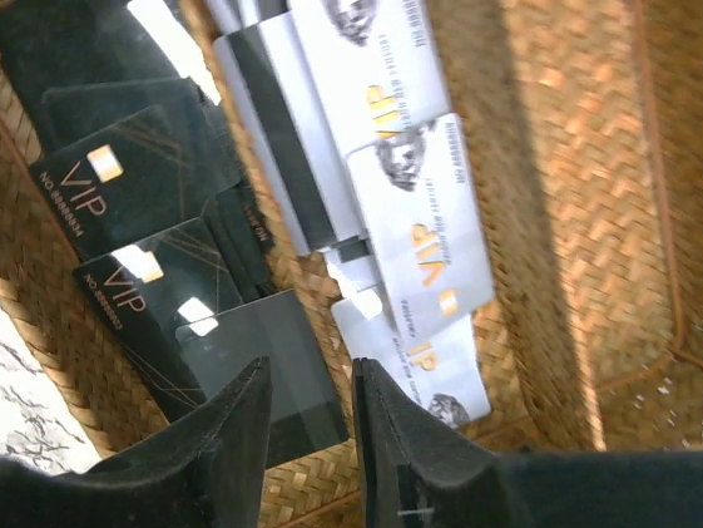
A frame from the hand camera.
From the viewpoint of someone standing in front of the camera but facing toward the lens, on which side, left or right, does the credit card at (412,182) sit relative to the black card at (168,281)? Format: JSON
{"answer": "left"}
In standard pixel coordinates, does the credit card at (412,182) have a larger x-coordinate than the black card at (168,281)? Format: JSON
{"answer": "yes"}
